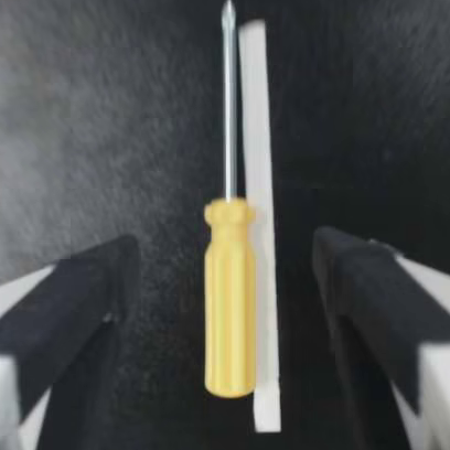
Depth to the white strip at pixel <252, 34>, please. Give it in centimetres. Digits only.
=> 25.4
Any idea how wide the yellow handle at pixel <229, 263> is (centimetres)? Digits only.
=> 1.7
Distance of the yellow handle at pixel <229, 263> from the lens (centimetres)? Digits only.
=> 24.4
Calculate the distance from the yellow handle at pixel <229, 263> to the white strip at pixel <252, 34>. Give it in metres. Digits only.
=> 0.083
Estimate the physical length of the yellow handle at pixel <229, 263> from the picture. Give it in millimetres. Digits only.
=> 68
